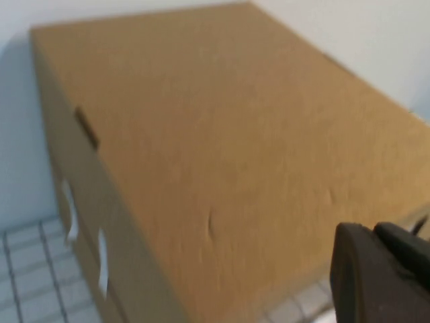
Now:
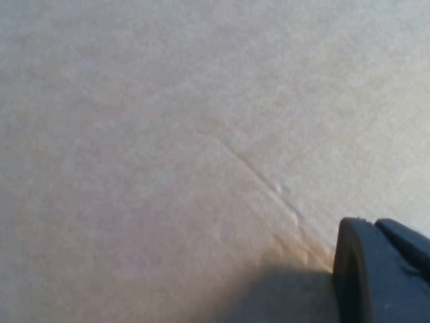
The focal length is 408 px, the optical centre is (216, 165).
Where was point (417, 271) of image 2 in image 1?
on the gripper
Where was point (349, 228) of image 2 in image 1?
on the gripper
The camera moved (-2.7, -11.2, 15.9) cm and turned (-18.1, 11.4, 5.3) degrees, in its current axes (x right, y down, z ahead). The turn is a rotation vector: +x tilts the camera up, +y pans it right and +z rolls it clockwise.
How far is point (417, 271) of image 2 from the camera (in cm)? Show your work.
Same point in image 1: it moves with the camera, so can't triangulate
Depth by eye ≈ 8.9 cm
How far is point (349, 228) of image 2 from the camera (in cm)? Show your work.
Same point in image 1: it moves with the camera, so can't triangulate
Depth by eye ≈ 11.0 cm
